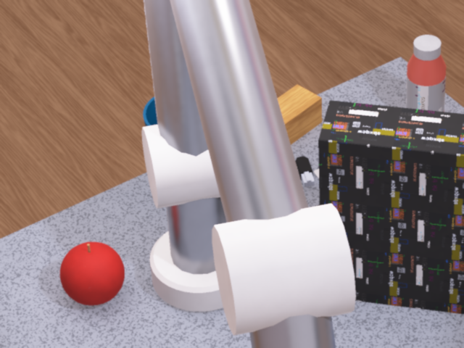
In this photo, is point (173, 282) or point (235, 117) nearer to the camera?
point (235, 117)

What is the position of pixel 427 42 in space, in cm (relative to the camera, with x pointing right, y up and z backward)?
(21.5, 14.5, -193.1)

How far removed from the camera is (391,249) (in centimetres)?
172.7

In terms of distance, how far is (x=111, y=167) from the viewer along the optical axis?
3.364 metres

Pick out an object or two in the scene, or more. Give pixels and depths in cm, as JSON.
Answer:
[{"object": "bottle", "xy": [426, 75], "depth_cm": 193.4}]

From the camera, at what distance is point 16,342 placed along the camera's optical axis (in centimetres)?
176.5

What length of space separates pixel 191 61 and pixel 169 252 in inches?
19.03

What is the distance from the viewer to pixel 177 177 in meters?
1.676

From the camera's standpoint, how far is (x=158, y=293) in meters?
1.799

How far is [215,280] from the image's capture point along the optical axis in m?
1.768

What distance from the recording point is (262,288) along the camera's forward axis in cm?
122.3

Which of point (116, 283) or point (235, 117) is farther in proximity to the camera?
point (116, 283)

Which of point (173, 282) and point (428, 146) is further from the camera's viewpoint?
point (173, 282)

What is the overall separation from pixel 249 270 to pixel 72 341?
1.890 feet

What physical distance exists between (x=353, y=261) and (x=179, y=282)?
0.177 m

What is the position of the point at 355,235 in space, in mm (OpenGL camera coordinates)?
(122, -60, -1725)

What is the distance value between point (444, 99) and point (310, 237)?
0.771 metres

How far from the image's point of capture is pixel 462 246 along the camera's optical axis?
1.703 m
